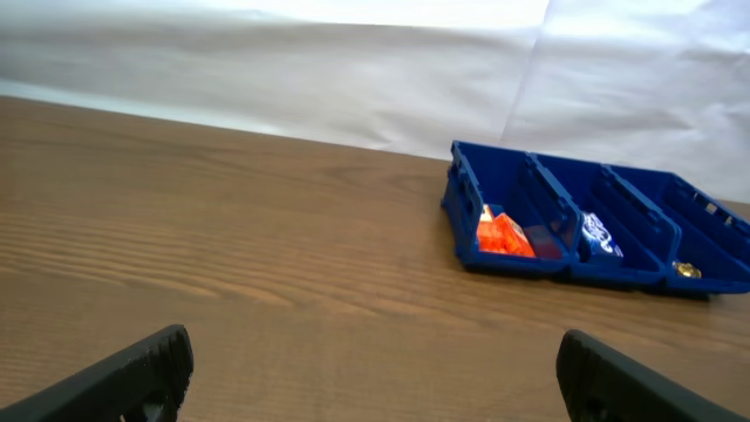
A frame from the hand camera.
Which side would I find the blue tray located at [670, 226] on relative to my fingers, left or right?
Right.
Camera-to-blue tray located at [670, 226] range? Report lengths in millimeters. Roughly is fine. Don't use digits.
Three hundred sixty millimetres.
